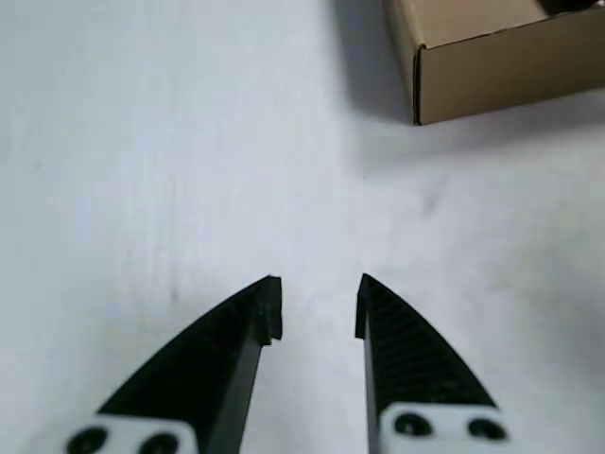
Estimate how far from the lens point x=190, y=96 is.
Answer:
253 mm.
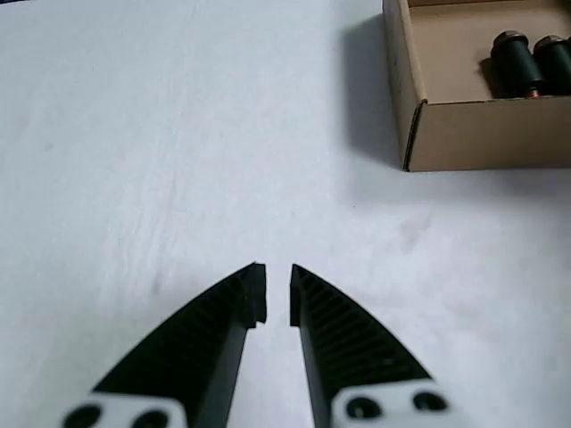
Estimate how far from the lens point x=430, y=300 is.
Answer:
178 mm.
